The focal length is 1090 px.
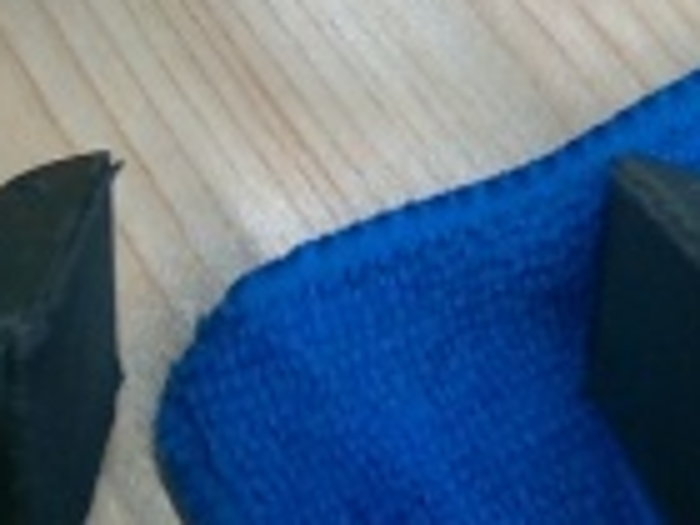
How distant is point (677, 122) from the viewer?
11.7 centimetres

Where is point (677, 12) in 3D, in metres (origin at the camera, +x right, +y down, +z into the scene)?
(0.039, -0.030, 0.132)

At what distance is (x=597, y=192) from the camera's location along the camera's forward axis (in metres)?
0.108

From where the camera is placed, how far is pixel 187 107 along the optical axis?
0.402 ft

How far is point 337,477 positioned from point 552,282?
0.029 meters

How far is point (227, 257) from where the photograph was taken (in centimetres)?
11.6

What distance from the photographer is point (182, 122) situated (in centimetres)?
12.2

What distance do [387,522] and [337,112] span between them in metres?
0.045

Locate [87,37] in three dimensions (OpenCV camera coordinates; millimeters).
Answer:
(-31, -27, 125)

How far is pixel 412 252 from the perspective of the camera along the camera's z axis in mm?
115

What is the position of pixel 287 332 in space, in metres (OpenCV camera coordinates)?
(-0.007, 0.007, 0.110)

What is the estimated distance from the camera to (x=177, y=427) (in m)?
0.108

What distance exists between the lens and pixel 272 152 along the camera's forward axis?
12.1cm

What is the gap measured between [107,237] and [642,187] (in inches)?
1.79

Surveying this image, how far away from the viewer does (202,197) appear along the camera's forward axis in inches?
4.66

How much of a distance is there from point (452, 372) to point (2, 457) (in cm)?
5.5
